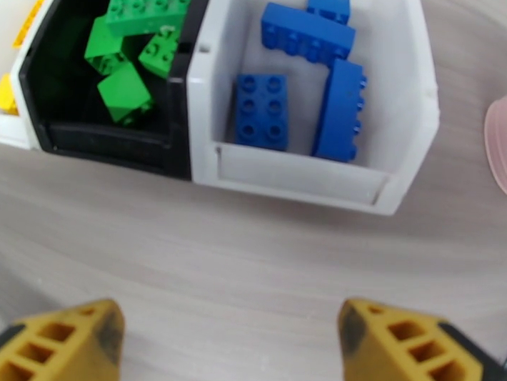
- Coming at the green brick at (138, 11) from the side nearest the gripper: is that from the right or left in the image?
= right
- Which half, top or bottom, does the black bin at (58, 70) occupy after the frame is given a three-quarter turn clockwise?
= bottom
